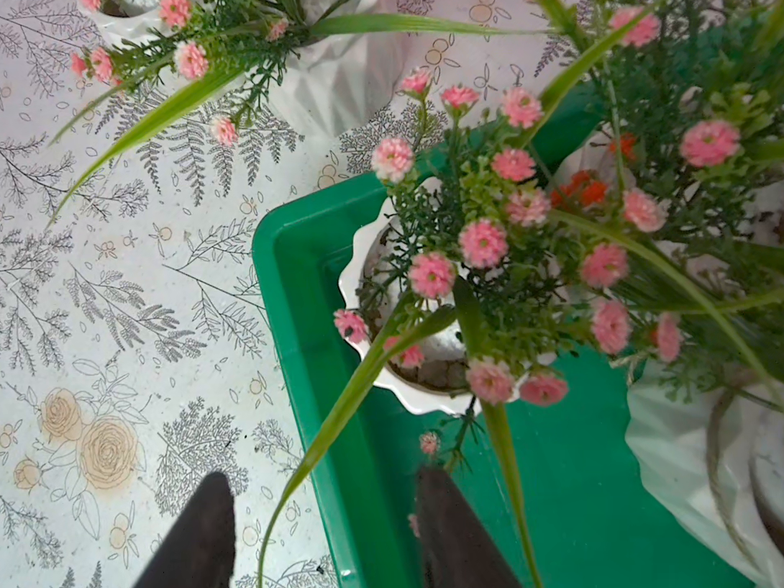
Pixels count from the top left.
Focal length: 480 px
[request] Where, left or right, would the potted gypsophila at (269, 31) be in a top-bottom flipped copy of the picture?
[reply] left
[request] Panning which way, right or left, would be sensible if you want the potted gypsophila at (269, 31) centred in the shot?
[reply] left
